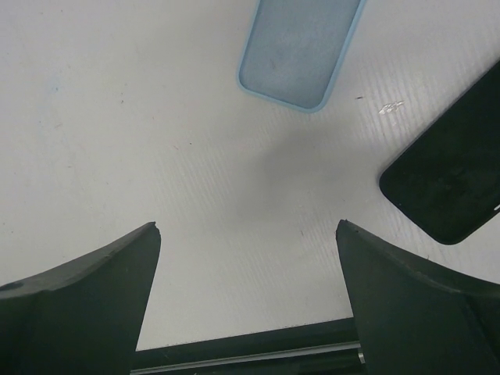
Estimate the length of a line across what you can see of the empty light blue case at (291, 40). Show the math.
Actual size ≈ 7.5 cm
Endpoints: (251, 26), (342, 58)
Size in the image = sqrt((342 - 251)^2 + (58 - 26)^2) = 96 px
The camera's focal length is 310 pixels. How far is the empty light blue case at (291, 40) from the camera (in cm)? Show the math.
Depth = focal length * actual size / size in the image = 310 * 7.5 / 96 = 24.2 cm
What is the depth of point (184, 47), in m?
0.259
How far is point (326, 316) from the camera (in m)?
0.280
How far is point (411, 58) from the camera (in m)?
0.216
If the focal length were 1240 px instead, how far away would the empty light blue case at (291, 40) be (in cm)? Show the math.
Depth = focal length * actual size / size in the image = 1240 * 7.5 / 96 = 96.9 cm
